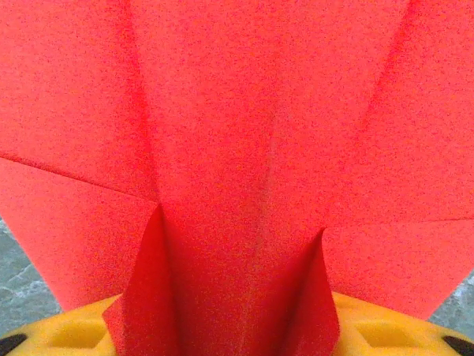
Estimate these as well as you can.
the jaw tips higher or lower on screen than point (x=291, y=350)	higher
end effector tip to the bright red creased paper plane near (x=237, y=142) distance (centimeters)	5.2
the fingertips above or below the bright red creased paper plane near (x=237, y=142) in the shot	below
